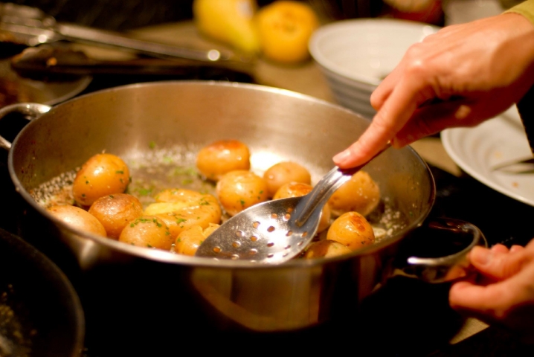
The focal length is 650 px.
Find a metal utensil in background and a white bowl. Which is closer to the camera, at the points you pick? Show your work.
Metal utensil in background: at (87, 65), depth ~ 54.8 cm
White bowl: at (362, 56), depth ~ 72.9 cm
Depths: 54.8 < 72.9
Closer: metal utensil in background
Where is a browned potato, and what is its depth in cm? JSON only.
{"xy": [185, 209], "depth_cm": 45.5}
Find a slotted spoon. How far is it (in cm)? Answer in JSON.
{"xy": [275, 225], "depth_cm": 42.3}
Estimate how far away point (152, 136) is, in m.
0.547
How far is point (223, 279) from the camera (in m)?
0.331
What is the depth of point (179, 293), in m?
0.338
